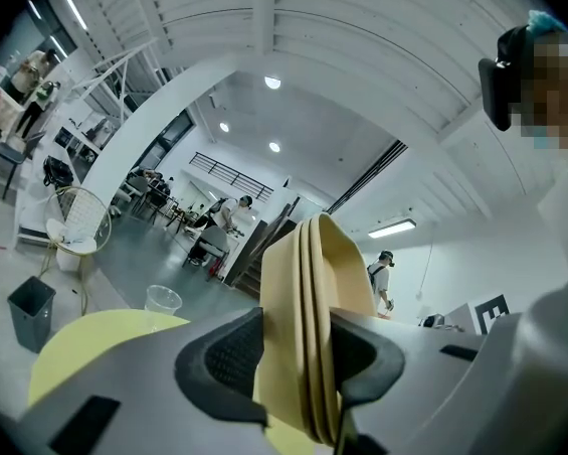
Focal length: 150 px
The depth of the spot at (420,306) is 1.49 m.
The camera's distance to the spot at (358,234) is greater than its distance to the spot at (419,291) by 2.34 m.
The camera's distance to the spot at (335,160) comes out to 5.82 m.
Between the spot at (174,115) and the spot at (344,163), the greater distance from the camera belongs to the spot at (344,163).
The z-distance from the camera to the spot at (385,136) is 3.82 m.
